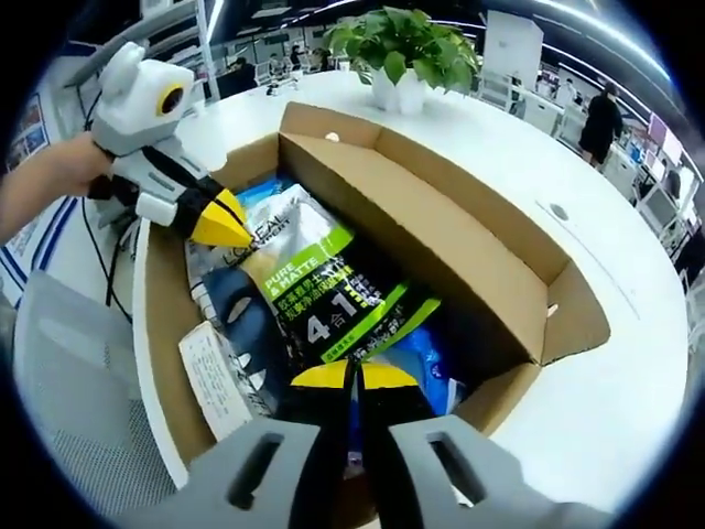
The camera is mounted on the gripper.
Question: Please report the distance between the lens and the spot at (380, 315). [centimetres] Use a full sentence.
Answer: In camera coordinates, the spot at (380, 315) has a depth of 12.9 centimetres.

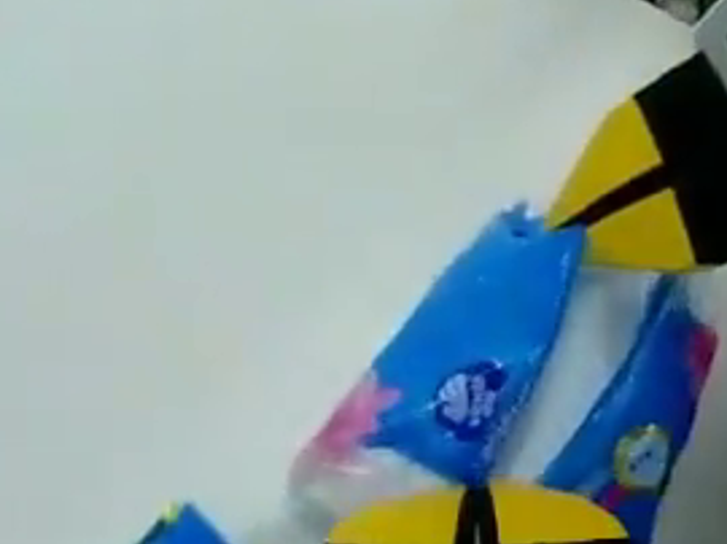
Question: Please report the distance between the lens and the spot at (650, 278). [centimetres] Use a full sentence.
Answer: In camera coordinates, the spot at (650, 278) has a depth of 15.1 centimetres.

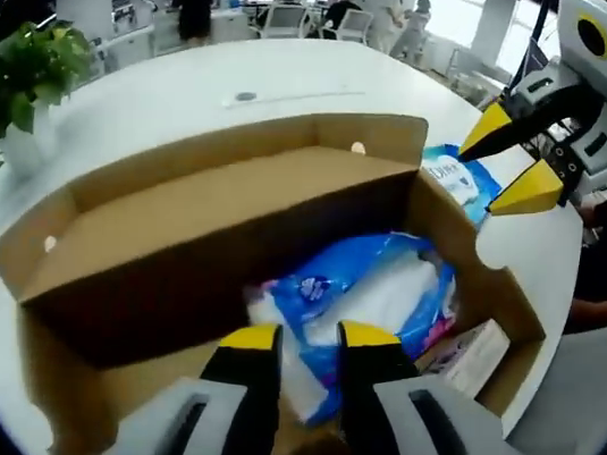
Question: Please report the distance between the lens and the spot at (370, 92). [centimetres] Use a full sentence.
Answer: In camera coordinates, the spot at (370, 92) has a depth of 44.4 centimetres.

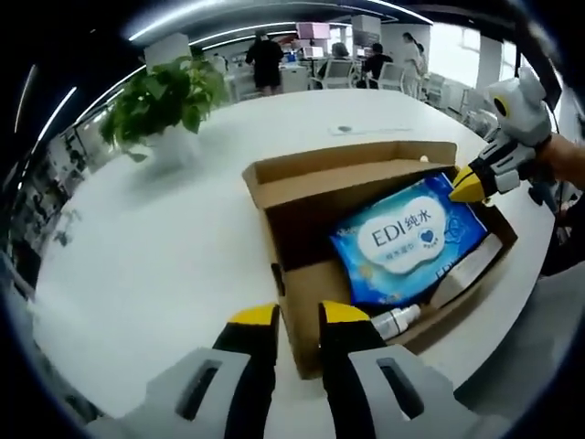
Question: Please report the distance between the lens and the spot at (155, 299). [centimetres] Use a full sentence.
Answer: In camera coordinates, the spot at (155, 299) has a depth of 21.0 centimetres.

